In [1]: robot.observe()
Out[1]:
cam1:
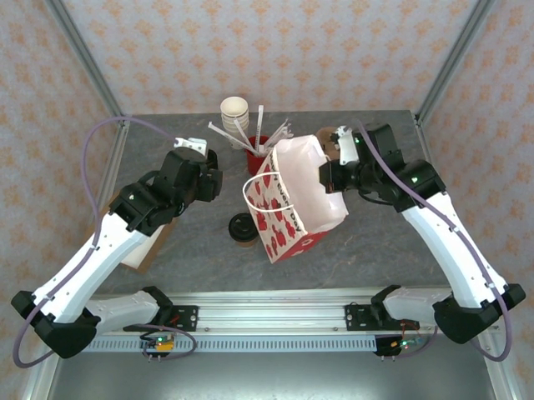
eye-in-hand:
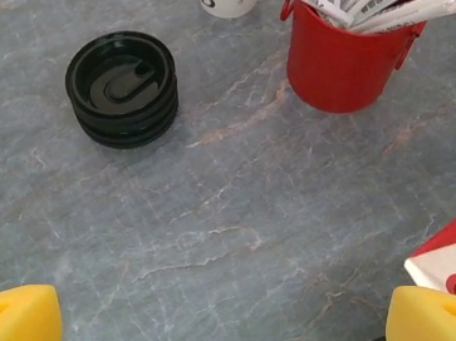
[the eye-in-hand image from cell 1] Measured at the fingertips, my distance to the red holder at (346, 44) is 11.4 inches.
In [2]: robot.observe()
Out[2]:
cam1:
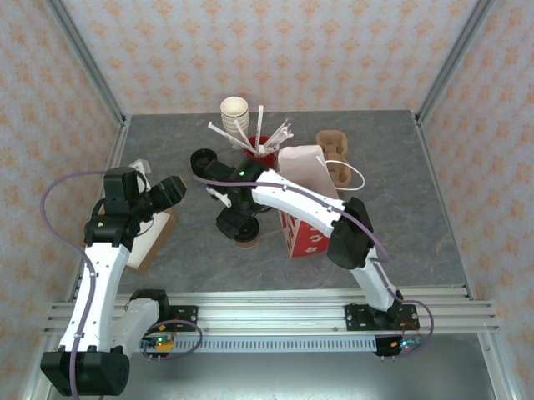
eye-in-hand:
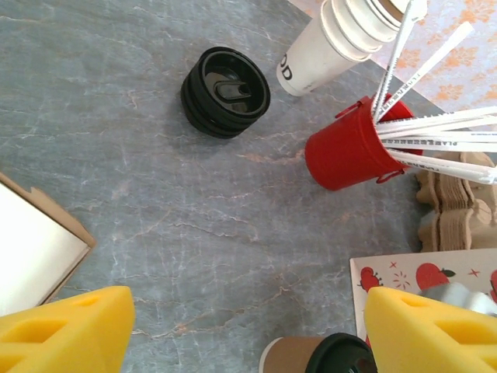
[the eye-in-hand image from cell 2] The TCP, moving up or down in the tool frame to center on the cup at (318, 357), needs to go 6.3 inches down.
